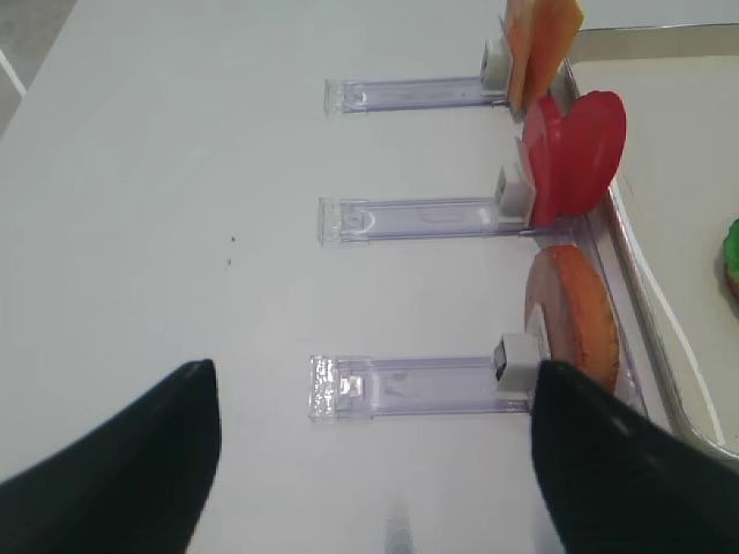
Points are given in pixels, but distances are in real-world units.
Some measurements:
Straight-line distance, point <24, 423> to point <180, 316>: 4.1 in.
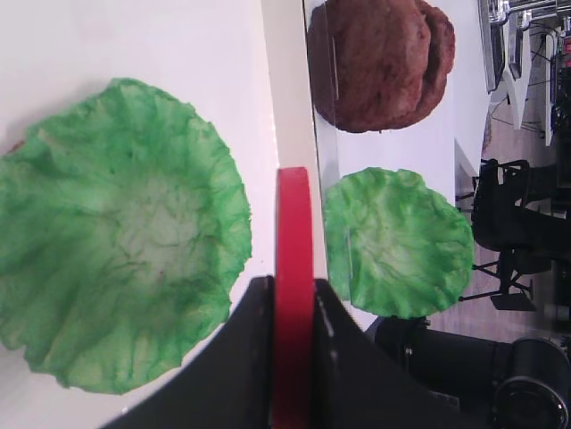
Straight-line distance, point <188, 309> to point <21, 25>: 4.9 in.
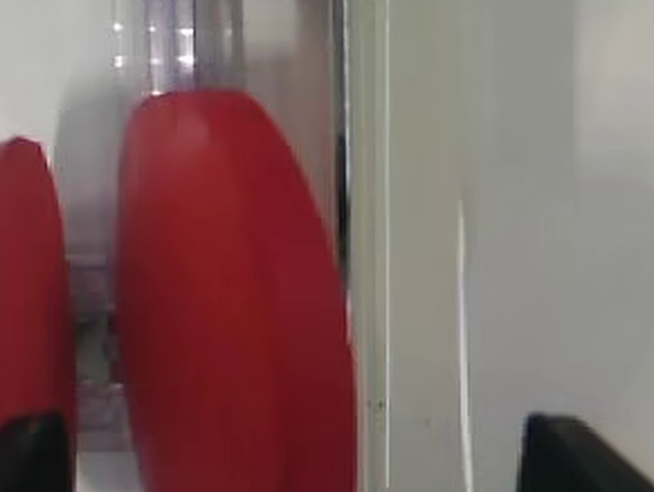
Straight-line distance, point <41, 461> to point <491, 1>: 4.8 in.
